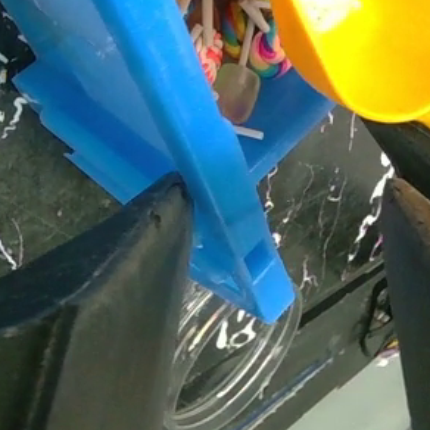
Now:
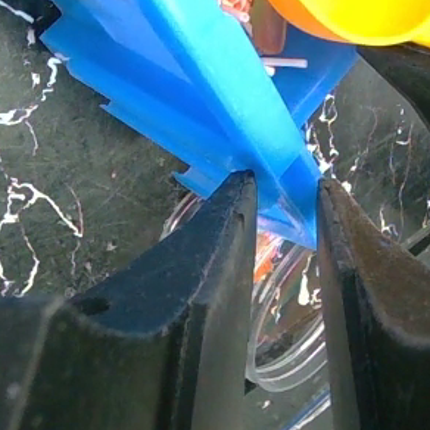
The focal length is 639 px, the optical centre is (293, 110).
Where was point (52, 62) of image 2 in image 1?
[18, 101]
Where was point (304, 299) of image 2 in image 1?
[221, 343]
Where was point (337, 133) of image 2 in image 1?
[275, 186]
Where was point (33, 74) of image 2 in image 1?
out of view
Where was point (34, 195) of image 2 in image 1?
out of view
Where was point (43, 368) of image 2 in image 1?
on the gripper
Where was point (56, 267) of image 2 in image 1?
out of view
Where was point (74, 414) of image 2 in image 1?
on the gripper
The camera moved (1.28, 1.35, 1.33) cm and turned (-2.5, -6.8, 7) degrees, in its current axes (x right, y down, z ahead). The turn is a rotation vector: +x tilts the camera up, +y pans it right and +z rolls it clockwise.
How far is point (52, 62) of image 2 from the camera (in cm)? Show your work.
In image 1: (18, 101)
Lens distortion: small
Without the rotation = (18, 101) rotated by (2.5, 6.8, -7) degrees = (103, 102)
Disparity in x = 103 - 52 = 51 px
Pixels from centre = 103 - 293 = -190 px
Depth = (focal length * move right - pixels from centre * move ahead) / disparity = (639 * 1.28 - (-190) * 1.33) / 51 = (817.92 - (-252.7)) / 51 = 1070.62 / 51 = 21.0 cm
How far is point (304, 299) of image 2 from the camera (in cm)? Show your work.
In image 1: (221, 343)
Lens distortion: small
Without the rotation = (221, 343) rotated by (2.5, 6.8, -7) degrees = (324, 313)
Disparity in x = 324 - 304 = 20 px
Pixels from centre = 324 - 293 = 31 px
Depth = (focal length * move right - pixels from centre * move ahead) / disparity = (639 * 1.28 - 31 * 1.33) / 20 = (817.92 - 41.23) / 20 = 776.69 / 20 = 38.8 cm
